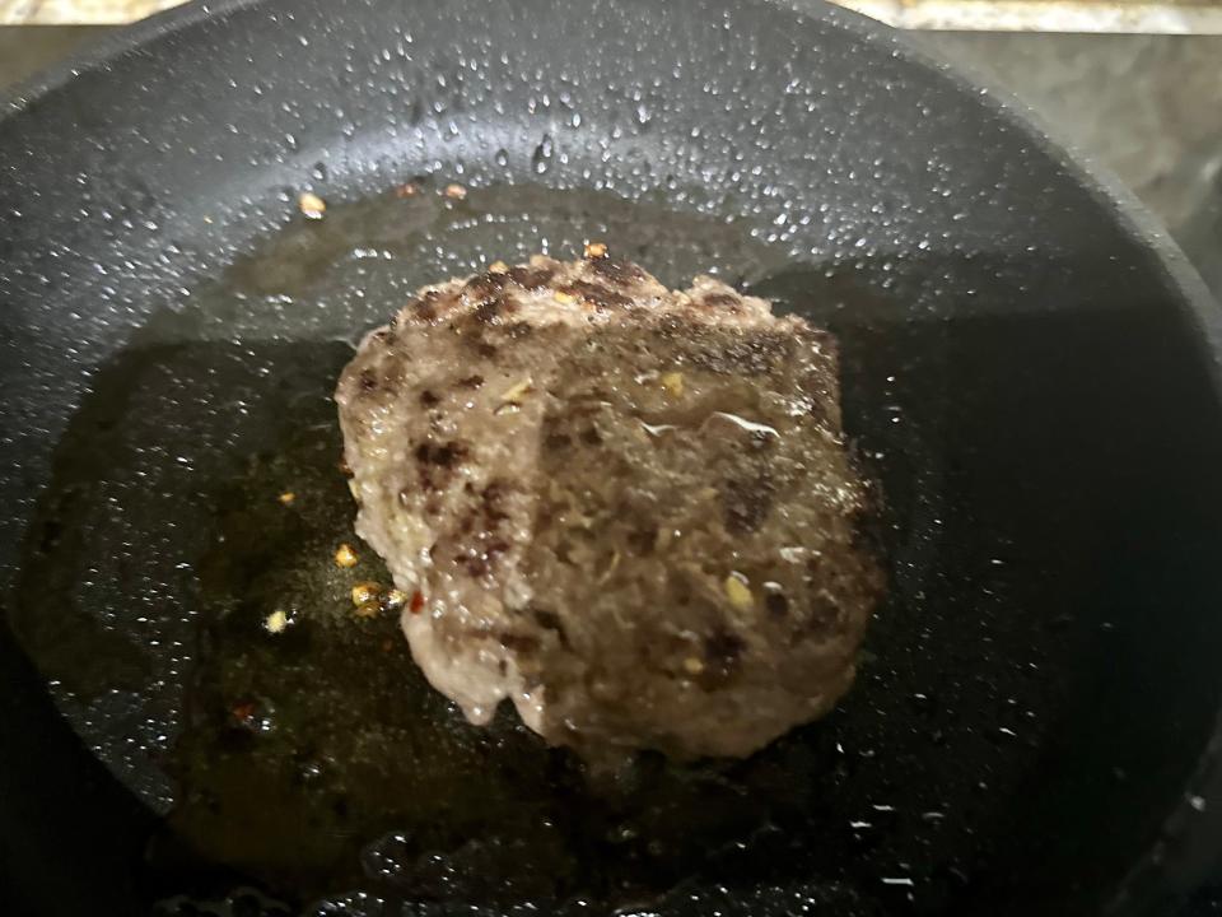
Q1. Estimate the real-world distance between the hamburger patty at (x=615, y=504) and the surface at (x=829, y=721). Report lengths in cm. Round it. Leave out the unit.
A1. 6

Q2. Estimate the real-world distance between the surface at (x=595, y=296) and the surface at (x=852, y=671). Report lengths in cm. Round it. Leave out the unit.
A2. 9

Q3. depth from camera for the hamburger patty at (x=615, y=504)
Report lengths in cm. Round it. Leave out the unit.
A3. 23

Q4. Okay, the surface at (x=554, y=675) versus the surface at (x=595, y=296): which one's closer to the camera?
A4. surface at (x=554, y=675)

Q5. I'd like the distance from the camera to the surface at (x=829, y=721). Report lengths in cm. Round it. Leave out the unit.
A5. 23

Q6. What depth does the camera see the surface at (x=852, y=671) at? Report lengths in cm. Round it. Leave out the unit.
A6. 23

